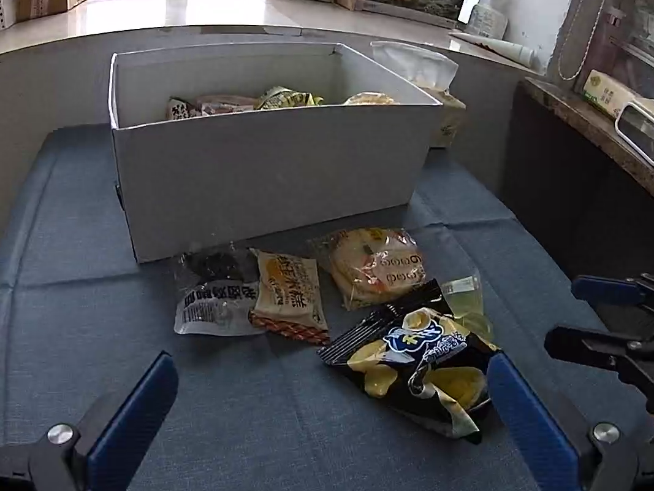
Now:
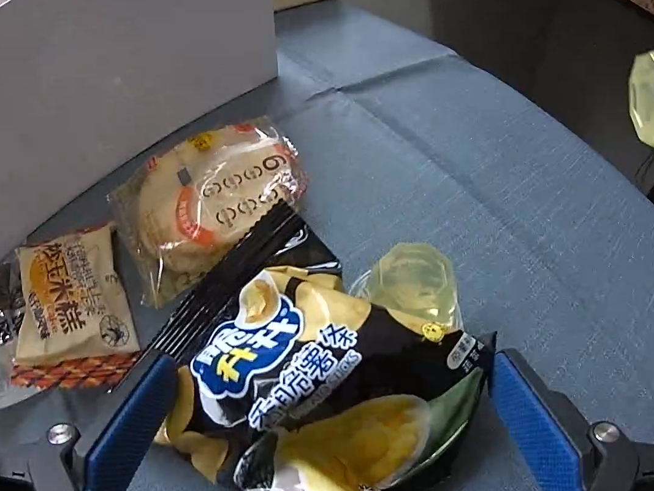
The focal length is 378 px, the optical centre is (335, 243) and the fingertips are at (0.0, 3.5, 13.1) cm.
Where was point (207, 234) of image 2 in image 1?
[381, 283]
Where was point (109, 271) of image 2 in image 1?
[316, 283]
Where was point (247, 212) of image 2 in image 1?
[401, 280]
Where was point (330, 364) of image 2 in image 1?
[456, 344]
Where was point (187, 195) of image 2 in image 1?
[370, 260]
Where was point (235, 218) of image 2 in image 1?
[395, 281]
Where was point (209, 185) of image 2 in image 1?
[384, 259]
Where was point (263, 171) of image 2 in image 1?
[410, 262]
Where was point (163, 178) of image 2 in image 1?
[352, 245]
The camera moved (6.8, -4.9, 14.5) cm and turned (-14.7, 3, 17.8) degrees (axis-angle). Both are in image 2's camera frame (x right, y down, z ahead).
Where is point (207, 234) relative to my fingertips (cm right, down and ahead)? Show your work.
Match in image 1: (381, 283)
Lens distortion: small
With the camera's turn undone = (381, 283) rotated by (14.7, -3, -17.8) degrees = (357, 174)
Parallax in x = 357 - 207 = 150 px
Pixels from centre = 357 - 335 = 22 px
Depth = (focal length * move right - pixels from centre * move ahead) / parallax = (378 * 6.8 - 22 * 14.5) / 150 = (2570.4 - 319) / 150 = 2251.4 / 150 = 15.0 cm
Right of the camera ≈ -5.3 cm
Down from the camera ≈ -0.4 cm
Offset = (right, down, depth) - fingertips = (-5.3, -0.4, 15.0) - (0.0, 3.5, 13.1) = (-5.3, -3.9, 1.9) cm
Would the fingertips close on that exact spot? no
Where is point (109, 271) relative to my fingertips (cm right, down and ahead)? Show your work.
Match in image 1: (316, 283)
Lens distortion: too large to triangulate
Depth by eye ≈ 14.2 cm
Right of the camera ≈ -9.8 cm
Down from the camera ≈ 1.2 cm
Offset = (right, down, depth) - fingertips = (-9.8, 1.2, 14.2) - (0.0, 3.5, 13.1) = (-9.8, -2.3, 1.1) cm
Would the fingertips close on that exact spot? no
